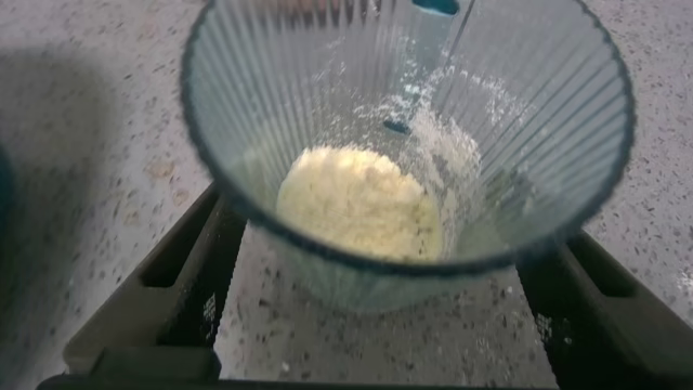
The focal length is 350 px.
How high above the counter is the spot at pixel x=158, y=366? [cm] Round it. 9 centimeters
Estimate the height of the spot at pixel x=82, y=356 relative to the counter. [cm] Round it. 8 centimeters
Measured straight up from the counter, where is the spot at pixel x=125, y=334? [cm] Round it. 8 centimeters
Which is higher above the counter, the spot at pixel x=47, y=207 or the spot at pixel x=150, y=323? the spot at pixel x=150, y=323
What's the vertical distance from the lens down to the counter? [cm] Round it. 16 centimeters
